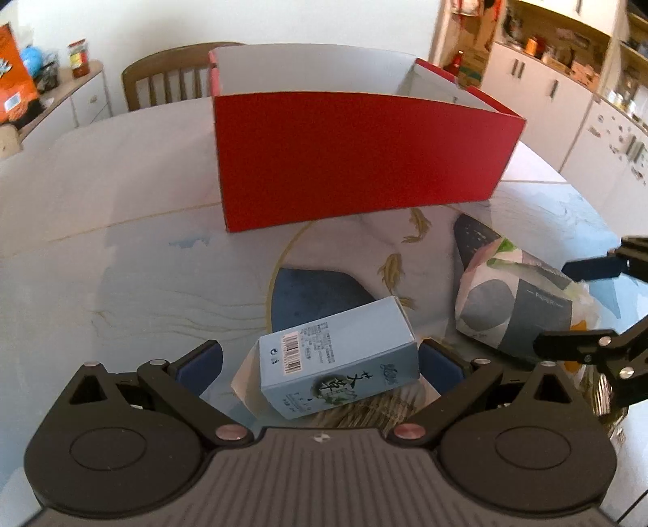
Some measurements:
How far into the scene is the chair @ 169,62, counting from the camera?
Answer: Around 71.3 centimeters.
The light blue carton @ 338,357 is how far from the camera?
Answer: Around 11.9 centimeters.
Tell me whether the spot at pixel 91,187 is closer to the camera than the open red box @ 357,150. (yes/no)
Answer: No.
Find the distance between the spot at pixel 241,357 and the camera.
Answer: Around 16.5 centimeters.
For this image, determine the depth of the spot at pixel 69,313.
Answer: Around 16.4 centimeters.
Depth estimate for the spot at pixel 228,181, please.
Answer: Around 18.9 centimeters.
